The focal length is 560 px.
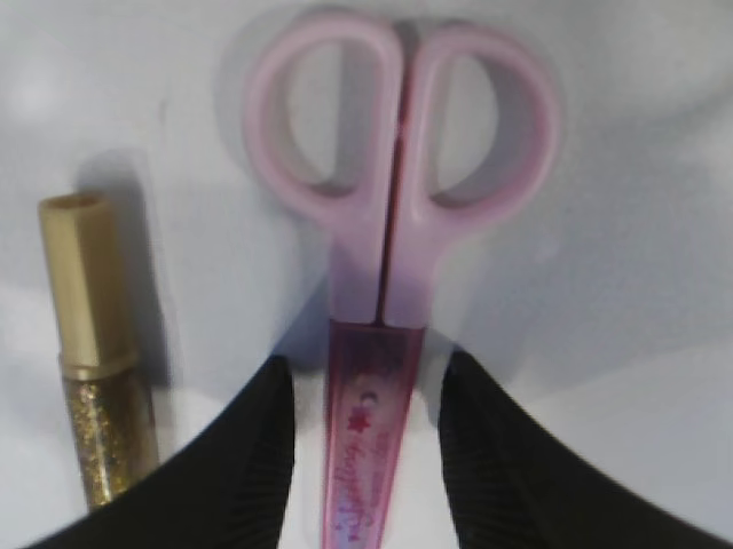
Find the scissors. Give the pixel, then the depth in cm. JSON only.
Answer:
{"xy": [379, 342], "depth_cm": 10.8}

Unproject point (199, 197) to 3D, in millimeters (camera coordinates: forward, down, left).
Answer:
(103, -10, 31)

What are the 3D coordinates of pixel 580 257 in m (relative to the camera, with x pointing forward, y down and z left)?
(0.107, 0.001, -0.040)

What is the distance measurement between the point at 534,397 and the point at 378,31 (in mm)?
79

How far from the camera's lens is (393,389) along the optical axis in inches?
4.42

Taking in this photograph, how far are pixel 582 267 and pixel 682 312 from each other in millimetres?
23

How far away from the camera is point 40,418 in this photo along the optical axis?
12.2 cm

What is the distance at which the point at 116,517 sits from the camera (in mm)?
65

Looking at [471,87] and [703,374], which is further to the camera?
[703,374]

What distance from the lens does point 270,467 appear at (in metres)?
0.095

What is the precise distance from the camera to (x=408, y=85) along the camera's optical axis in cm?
9.5

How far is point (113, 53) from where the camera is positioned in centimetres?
9.3

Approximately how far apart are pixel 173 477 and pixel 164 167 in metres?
0.053

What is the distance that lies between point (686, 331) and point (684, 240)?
0.065 feet

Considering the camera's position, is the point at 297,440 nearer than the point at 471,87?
No

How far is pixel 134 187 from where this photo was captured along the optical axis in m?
0.102

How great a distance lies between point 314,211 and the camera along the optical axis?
0.102 m

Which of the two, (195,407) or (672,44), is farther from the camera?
(195,407)
